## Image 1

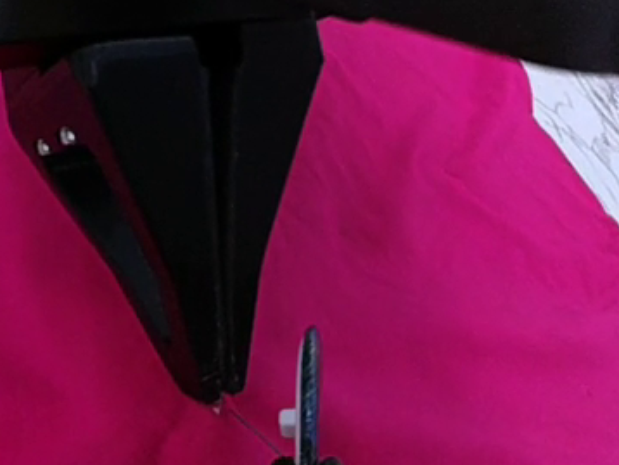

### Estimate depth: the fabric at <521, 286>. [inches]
10.8

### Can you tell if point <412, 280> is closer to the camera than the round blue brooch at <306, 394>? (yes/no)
No.

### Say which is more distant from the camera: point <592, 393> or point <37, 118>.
point <592, 393>

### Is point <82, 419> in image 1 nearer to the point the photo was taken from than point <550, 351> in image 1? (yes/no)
Yes.

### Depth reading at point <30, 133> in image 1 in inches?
4.7

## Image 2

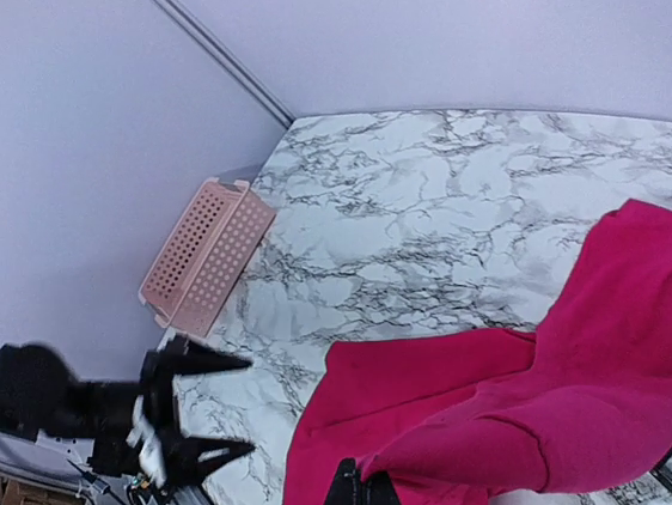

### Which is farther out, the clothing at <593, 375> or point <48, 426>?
clothing at <593, 375>

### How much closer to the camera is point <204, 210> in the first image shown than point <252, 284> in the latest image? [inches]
23.3

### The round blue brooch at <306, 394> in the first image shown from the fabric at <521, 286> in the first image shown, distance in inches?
7.9

